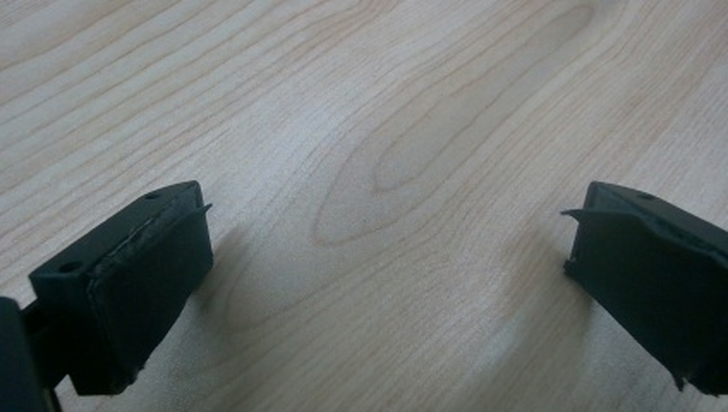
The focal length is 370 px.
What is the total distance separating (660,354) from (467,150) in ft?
0.210

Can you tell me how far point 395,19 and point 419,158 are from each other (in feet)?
0.179

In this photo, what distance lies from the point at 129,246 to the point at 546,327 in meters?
0.091

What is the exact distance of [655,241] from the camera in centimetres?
6.5

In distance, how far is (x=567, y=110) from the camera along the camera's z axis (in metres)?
0.114

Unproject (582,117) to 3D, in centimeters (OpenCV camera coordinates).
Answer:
(6.7, -2.7, 11.3)

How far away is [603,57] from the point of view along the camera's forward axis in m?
0.122

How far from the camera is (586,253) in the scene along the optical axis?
80 millimetres

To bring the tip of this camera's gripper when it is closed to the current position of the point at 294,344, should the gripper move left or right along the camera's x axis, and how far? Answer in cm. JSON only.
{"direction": "left", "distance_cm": 2.7}

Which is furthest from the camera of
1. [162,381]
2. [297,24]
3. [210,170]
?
[297,24]

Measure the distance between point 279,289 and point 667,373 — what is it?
0.094 metres

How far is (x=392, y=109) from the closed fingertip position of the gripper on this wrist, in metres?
0.036

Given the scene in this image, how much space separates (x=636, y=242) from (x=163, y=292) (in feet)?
0.287

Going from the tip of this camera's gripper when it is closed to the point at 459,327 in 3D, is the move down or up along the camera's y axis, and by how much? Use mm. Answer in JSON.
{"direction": "down", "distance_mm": 23}

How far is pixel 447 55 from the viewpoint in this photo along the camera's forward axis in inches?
4.78

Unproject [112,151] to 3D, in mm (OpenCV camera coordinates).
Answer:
(-72, -15, 107)

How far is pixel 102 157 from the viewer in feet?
0.349

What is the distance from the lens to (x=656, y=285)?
0.214ft

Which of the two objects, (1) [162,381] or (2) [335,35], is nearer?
(1) [162,381]

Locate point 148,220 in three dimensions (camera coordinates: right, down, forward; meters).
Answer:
(-0.038, 0.003, 0.066)

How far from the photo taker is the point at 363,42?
0.123 m

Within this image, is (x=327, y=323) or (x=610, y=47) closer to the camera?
(x=327, y=323)

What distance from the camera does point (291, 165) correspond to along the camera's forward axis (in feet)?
0.347

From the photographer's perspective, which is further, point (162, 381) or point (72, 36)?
point (72, 36)

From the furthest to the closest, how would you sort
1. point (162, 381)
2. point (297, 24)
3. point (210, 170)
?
point (297, 24) → point (210, 170) → point (162, 381)

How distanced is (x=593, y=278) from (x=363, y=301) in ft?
0.168

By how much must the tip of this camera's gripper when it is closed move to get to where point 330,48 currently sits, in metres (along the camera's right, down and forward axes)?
(-0.021, -0.058, 0.009)
